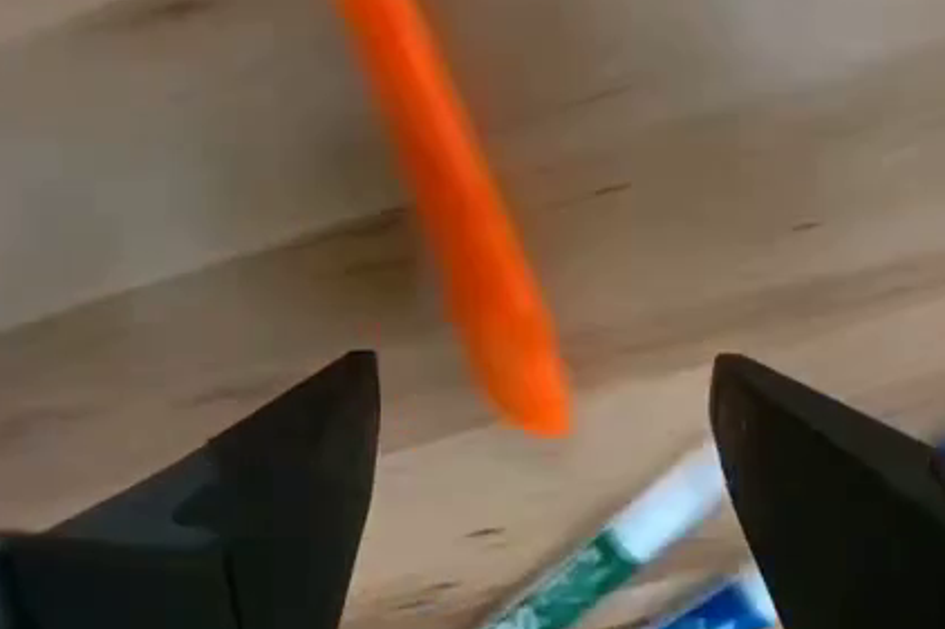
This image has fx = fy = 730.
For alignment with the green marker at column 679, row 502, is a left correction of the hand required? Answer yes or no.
No
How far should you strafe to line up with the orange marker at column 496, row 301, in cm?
1.0 left
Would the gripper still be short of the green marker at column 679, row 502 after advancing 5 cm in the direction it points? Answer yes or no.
No
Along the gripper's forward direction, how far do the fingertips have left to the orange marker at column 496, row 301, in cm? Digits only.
1.8
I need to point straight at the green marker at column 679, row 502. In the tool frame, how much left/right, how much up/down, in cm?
2.8 right, then 4.0 down
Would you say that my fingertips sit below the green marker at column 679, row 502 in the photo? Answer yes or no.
No
